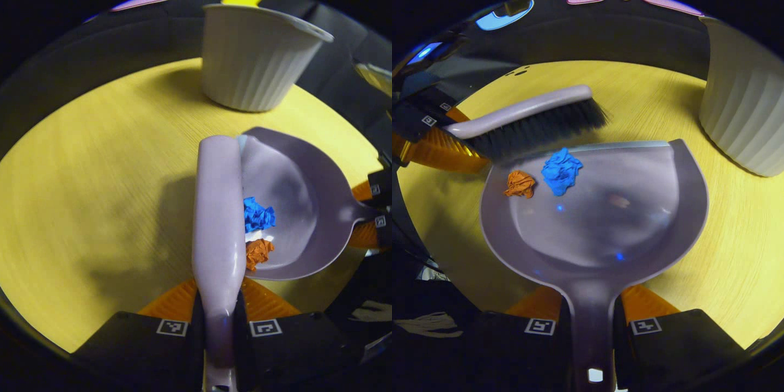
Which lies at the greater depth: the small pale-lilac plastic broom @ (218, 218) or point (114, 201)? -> My answer is point (114, 201).
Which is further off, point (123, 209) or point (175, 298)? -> Point (123, 209) is farther.
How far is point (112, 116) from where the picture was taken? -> 11.3 inches from the camera.
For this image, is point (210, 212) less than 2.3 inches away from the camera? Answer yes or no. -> no
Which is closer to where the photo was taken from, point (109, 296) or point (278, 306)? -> Should be point (278, 306).
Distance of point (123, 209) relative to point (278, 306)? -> Straight line: 8.6 inches.
